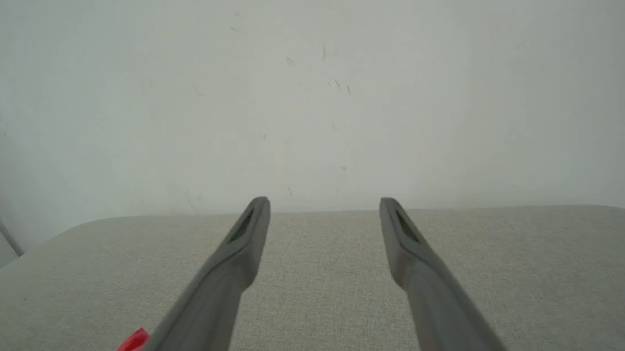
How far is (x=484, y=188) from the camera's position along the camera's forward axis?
20.36 inches

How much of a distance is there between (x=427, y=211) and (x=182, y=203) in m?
0.581

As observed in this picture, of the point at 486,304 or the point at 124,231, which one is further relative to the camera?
the point at 124,231

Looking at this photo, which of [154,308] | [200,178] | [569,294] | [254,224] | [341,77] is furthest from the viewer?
[200,178]

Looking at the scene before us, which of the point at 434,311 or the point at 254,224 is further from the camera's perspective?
the point at 254,224

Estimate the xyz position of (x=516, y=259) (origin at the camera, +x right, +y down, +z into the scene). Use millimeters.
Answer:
(231, 95, 297)

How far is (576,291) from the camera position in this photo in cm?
24.4

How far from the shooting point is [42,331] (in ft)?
0.980

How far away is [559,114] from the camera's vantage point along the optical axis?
43.0cm

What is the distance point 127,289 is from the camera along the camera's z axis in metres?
0.344

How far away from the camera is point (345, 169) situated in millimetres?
566

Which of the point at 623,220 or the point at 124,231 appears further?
the point at 124,231

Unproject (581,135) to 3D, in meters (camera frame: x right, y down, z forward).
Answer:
(0.463, -0.069, 0.435)

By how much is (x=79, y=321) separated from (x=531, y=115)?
69.5 centimetres

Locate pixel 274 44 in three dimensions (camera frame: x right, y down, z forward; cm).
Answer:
(-6.8, -23.2, 48.4)

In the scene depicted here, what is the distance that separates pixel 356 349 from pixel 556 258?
250 millimetres

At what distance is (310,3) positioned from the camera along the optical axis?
441 millimetres

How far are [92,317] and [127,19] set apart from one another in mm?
517

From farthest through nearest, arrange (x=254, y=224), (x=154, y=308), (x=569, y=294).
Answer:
(x=154, y=308), (x=569, y=294), (x=254, y=224)

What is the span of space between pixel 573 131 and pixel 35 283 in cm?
86.0

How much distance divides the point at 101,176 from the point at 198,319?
853mm

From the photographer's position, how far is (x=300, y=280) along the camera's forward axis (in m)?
0.319

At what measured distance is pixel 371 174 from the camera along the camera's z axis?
558mm
